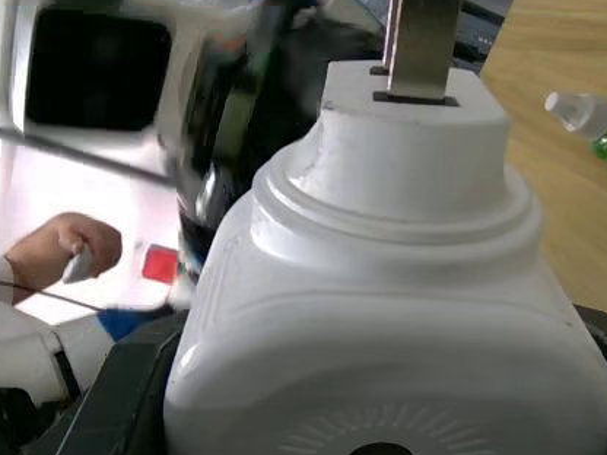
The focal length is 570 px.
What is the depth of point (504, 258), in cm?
6.7
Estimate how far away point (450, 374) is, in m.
0.064
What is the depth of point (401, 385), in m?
0.065
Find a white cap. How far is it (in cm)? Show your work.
Location: (587, 115)
Edge pixels: (571, 131), (587, 94)
Size in pixels = √((587 - 571)² + (131 - 94)²) = 40 px
Actual size ≈ 2.5 cm
Distance = focal length · actual size / size in pixels = 570 · 2.5 / 40 = 35.6 cm
